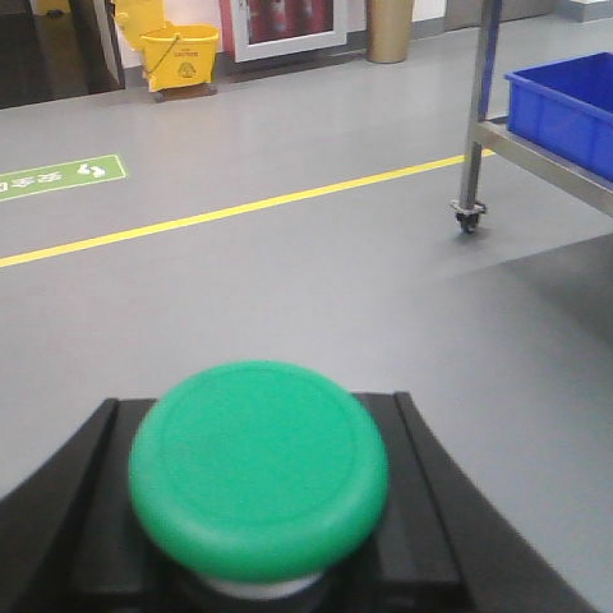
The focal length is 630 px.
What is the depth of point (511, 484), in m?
1.29
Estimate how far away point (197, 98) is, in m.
3.41
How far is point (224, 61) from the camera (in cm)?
366.5
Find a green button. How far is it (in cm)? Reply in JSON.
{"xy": [258, 462], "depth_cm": 8.9}
